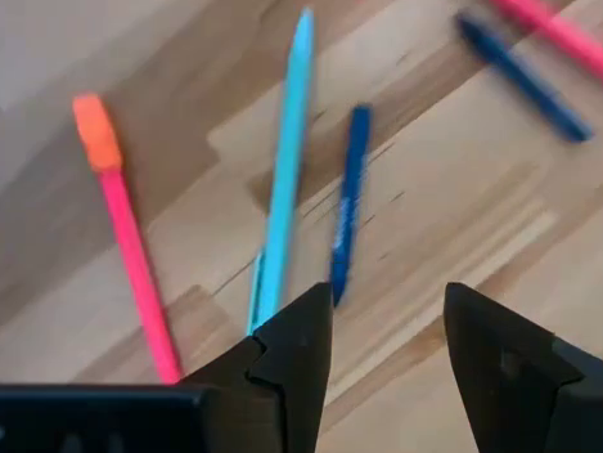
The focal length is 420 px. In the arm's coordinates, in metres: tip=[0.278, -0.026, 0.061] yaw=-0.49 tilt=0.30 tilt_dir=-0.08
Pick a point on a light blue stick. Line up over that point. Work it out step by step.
Light blue stick: at (280, 189)
Where the gripper would land: (334, 238)
Error right in the picture ~ -0.022 m
Error up in the picture ~ 0.021 m
Picture right, in the arm's axes = (cos(yaw), sin(yaw)) = (cos(-0.49), sin(-0.49)) = (0.882, -0.471)
Picture up, in the arm's axes = (-sin(yaw), cos(yaw)) = (0.471, 0.882)
Move = error right * picture right + error up * picture up = -0.022 * (0.882, -0.471) + 0.021 * (0.471, 0.882) = (-0.010, 0.029) m
Goal = tip + move = (0.278, -0.026) + (-0.010, 0.029) = (0.268, 0.003) m
Length of the move = sqrt((-0.010)**2 + 0.029**2) = 0.031 m
Already lined up (within 0.02 m)? 0.031 >= 0.02, so no
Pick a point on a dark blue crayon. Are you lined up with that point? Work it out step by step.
Dark blue crayon: at (349, 201)
Where the gripper would land: (334, 238)
Error right in the picture ~ 0.006 m
Error up in the picture ~ 0.016 m
Picture right, in the arm's axes = (cos(yaw), sin(yaw)) = (cos(-0.49), sin(-0.49)) = (0.882, -0.471)
Picture up, in the arm's axes = (-sin(yaw), cos(yaw)) = (0.471, 0.882)
Move = error right * picture right + error up * picture up = 0.006 * (0.882, -0.471) + 0.016 * (0.471, 0.882) = (0.013, 0.011) m
Goal = tip + move = (0.278, -0.026) + (0.013, 0.011) = (0.291, -0.015) m
Length of the move = sqrt(0.013**2 + 0.011**2) = 0.017 m
Lined up (within 0.02 m)? 0.017 < 0.02, so yes
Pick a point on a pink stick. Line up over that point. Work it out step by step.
Pink stick: at (133, 241)
Where the gripper would land: (334, 238)
Error right in the picture ~ -0.078 m
Error up in the picture ~ 0.005 m
Picture right, in the arm's axes = (cos(yaw), sin(yaw)) = (cos(-0.49), sin(-0.49)) = (0.882, -0.471)
Picture up, in the arm's axes = (-sin(yaw), cos(yaw)) = (0.471, 0.882)
Move = error right * picture right + error up * picture up = -0.078 * (0.882, -0.471) + 0.005 * (0.471, 0.882) = (-0.066, 0.041) m
Goal = tip + move = (0.278, -0.026) + (-0.066, 0.041) = (0.212, 0.015) m
Length of the move = sqrt((-0.066)**2 + 0.041**2) = 0.078 m
Already lined up (within 0.02 m)? 0.078 >= 0.02, so no
